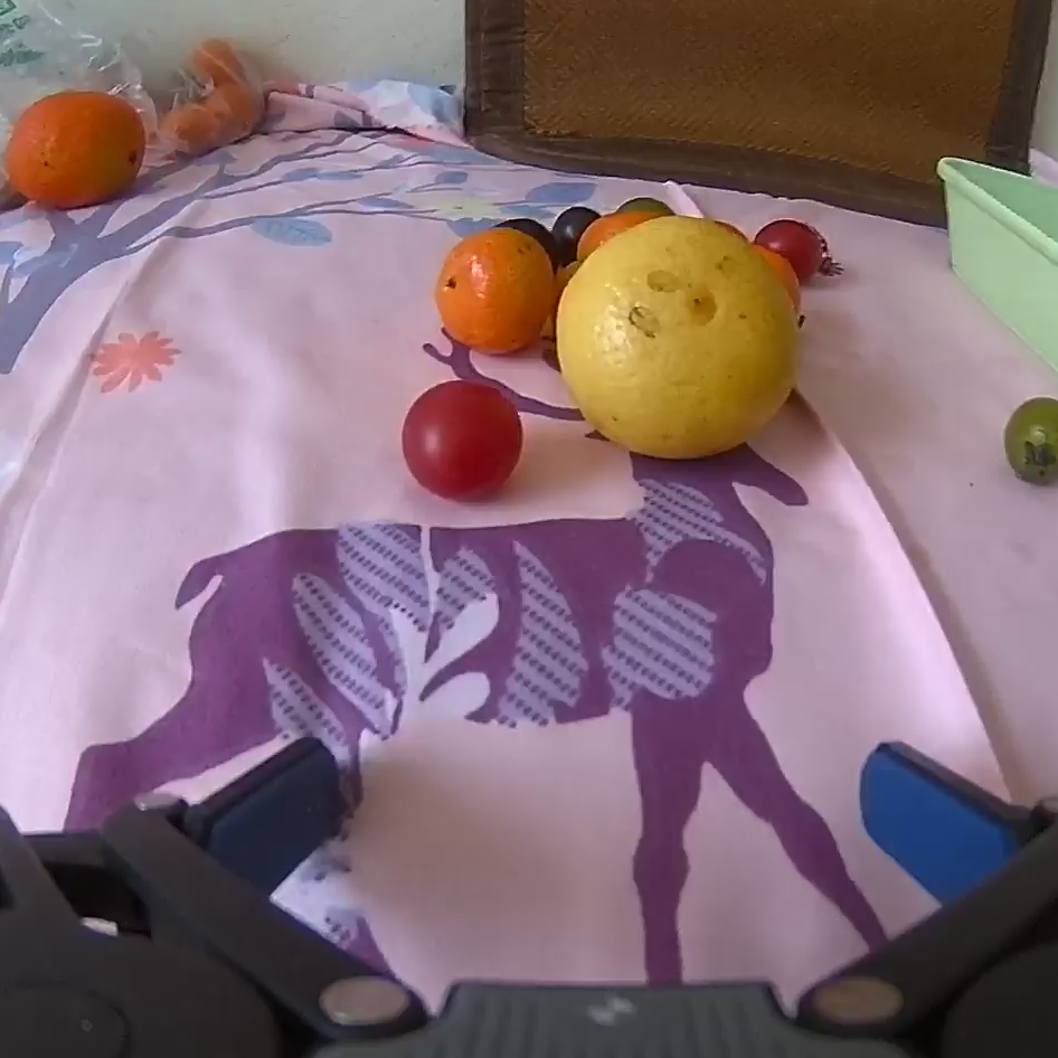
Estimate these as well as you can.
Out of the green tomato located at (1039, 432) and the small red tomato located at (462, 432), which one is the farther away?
The green tomato.
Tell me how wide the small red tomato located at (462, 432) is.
2.9 centimetres.
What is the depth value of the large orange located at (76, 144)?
29.6 centimetres.
